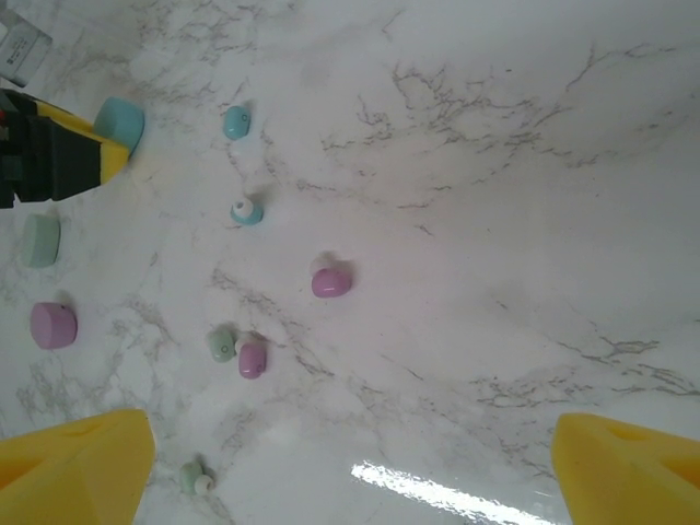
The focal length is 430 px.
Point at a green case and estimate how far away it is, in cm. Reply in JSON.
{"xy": [41, 240], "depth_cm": 45.6}
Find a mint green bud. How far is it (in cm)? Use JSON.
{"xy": [223, 346], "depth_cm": 27.8}
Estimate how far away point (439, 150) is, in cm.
20.7
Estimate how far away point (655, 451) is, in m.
0.071
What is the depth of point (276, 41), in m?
0.282
